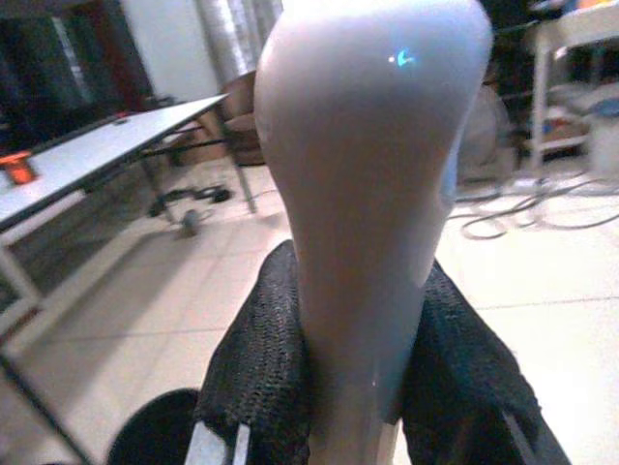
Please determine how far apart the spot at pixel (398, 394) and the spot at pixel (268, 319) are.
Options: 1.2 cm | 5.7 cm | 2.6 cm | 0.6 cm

2.6 cm

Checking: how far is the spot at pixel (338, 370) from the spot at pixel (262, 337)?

1.3 cm

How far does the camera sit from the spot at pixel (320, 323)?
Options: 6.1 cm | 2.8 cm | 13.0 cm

6.1 cm

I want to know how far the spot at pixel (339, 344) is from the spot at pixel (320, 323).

0.4 cm

